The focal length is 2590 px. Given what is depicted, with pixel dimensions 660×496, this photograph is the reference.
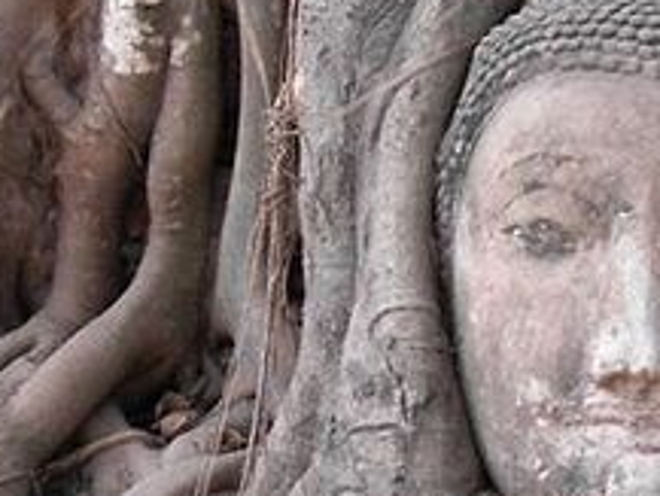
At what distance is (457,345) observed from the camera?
3.62m

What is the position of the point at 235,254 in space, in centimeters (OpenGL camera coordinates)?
(-16, -1, -450)

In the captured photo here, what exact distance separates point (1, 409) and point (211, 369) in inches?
16.0

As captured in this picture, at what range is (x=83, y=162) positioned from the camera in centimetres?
472

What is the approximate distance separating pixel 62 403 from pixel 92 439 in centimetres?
11

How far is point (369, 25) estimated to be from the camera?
3942 millimetres

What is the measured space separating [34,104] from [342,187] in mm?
1083

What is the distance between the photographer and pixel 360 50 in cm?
393

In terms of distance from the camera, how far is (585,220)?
139 inches

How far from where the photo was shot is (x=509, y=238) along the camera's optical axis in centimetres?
358

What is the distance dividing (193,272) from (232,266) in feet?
0.44

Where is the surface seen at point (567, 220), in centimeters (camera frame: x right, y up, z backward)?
(32, 4, -354)

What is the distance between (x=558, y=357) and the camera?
3.50 metres

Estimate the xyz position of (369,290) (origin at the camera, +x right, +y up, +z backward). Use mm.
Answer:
(56, -60, -3659)

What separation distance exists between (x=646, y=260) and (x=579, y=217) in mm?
124

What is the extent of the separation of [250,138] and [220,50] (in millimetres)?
238

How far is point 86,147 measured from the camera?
15.4 ft

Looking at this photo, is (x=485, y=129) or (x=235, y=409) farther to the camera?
(x=235, y=409)

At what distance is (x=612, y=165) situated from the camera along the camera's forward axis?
3.52 meters

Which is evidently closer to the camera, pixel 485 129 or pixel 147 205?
pixel 485 129

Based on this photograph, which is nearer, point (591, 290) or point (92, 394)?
point (591, 290)
